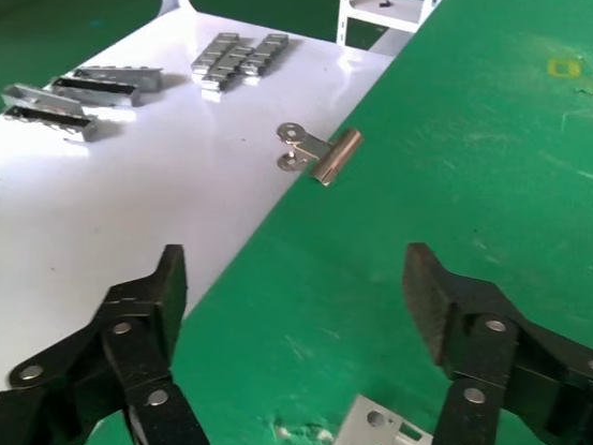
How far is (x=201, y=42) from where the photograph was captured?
0.761m

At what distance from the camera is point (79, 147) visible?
0.571 meters

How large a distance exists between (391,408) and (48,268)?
35.8 centimetres

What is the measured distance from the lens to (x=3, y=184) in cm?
52.1

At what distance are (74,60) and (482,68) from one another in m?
2.169

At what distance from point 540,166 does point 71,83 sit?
590 millimetres

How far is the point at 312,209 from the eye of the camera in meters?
0.353

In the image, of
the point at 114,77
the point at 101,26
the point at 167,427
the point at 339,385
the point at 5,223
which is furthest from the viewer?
the point at 101,26

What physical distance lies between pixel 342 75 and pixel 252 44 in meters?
0.162

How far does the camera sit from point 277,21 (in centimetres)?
232.9

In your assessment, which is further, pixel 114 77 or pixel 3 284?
pixel 114 77

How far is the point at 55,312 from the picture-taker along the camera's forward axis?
1.346 ft

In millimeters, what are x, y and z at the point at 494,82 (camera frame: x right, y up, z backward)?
(195, 139, -482)

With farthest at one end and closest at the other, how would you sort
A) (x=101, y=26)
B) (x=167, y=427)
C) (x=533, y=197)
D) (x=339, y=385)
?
(x=101, y=26) → (x=533, y=197) → (x=339, y=385) → (x=167, y=427)

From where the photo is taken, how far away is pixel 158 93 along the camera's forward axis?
657 millimetres

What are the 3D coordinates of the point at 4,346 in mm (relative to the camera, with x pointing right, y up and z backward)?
(-256, -109, -385)

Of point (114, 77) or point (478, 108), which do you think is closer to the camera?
point (478, 108)

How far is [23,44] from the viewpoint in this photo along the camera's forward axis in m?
2.252

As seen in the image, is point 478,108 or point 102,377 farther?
point 478,108

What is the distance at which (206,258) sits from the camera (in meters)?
0.461

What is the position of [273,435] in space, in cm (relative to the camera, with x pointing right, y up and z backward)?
(-1.2, -11.1, -23.8)

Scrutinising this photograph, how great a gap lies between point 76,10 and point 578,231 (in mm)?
2844

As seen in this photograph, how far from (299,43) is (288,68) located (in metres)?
0.082
